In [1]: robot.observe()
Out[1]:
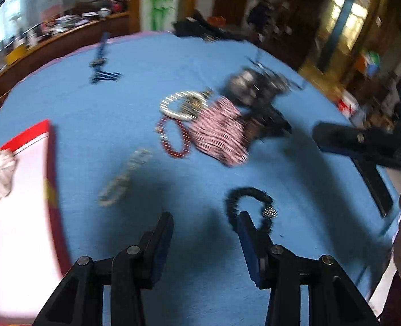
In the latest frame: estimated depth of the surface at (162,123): 23 cm
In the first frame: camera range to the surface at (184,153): 21 cm
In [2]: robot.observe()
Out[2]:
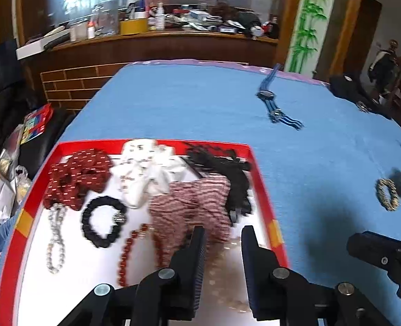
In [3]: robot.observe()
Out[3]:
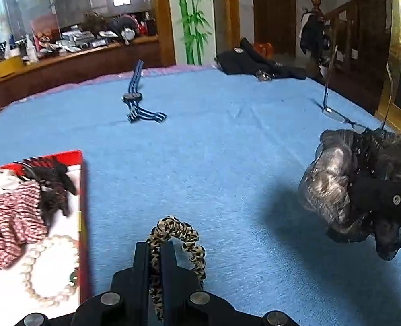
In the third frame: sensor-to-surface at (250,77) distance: 63 cm
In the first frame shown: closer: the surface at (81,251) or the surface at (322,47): the surface at (81,251)
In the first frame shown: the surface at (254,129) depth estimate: 18 cm
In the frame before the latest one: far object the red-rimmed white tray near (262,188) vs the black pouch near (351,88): the black pouch
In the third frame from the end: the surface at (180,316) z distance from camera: 11 cm
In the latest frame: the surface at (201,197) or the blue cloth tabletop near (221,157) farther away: the blue cloth tabletop near (221,157)
